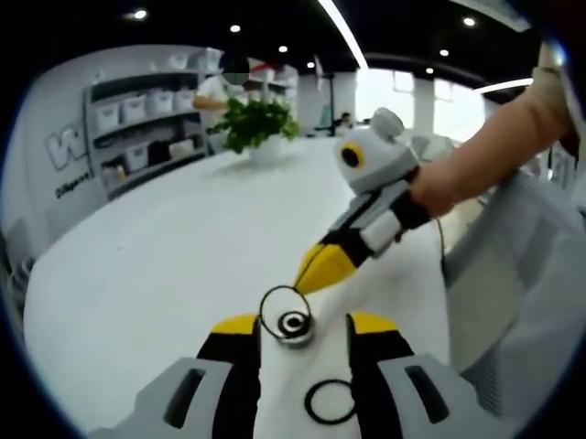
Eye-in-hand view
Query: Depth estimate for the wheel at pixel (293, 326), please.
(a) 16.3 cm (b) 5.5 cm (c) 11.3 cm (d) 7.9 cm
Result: a
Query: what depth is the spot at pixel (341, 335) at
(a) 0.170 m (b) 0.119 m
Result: a
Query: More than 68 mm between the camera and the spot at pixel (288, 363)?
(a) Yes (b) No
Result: a
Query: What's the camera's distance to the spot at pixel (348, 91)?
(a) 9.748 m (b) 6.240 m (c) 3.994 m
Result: c
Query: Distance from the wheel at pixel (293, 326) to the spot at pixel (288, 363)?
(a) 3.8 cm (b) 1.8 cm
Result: a
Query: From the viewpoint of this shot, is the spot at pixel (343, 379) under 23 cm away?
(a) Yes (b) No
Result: a
